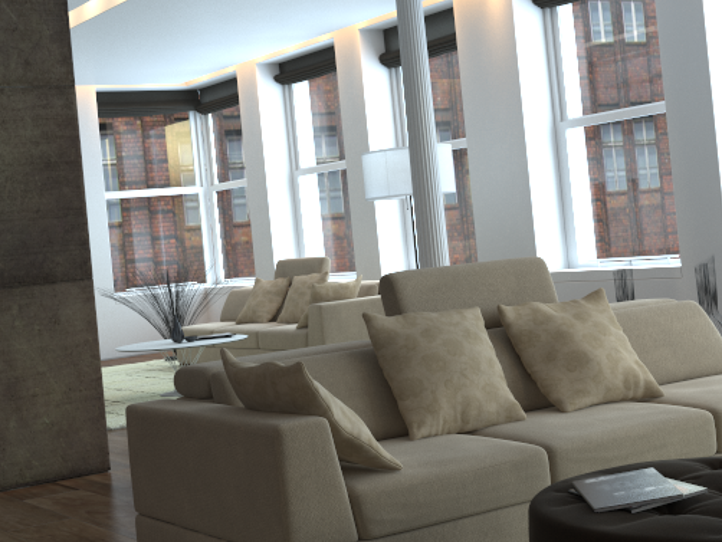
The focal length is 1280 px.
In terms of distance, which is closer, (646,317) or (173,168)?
(646,317)

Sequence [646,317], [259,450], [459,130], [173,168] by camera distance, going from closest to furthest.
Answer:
[259,450], [646,317], [459,130], [173,168]

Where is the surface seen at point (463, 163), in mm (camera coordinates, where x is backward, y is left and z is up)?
(-11284, -893, 948)

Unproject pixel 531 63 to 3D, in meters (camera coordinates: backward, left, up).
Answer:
(-10.22, -1.34, 1.64)

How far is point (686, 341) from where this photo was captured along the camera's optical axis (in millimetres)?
5359

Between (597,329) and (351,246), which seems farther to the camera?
(351,246)

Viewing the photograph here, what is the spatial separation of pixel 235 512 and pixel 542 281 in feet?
6.10

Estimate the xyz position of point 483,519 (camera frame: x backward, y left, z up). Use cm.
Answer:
(-397, -37, -76)

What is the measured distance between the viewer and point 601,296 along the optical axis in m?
5.10

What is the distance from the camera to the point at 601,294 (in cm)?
511

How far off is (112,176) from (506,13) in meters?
5.82

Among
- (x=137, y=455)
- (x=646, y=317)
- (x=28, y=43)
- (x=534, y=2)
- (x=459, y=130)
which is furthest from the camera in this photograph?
(x=459, y=130)

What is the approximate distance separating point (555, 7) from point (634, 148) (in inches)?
54.7

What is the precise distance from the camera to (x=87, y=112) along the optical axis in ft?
45.2

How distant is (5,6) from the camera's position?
20.6 ft

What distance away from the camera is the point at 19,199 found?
6287 mm

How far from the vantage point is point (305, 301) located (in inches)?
434

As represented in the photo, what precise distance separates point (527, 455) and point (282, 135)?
9.67 metres

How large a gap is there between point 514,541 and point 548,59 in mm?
6856

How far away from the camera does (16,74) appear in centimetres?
629

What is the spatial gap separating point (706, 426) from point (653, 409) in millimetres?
185

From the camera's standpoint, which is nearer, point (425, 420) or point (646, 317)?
point (425, 420)

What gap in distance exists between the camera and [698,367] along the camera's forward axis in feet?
17.5
